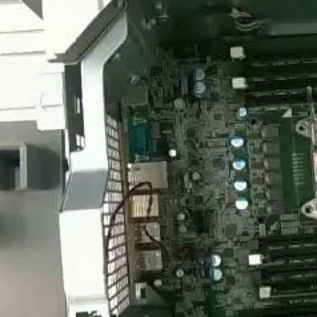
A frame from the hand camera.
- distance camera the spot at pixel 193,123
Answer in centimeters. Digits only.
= 36.2
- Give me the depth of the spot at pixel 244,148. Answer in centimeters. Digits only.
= 35.5
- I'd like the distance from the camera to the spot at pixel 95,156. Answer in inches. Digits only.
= 9.0
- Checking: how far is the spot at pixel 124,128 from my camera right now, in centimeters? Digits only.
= 34.6
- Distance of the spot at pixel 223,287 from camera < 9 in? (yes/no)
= no
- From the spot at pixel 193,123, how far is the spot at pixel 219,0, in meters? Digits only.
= 0.096
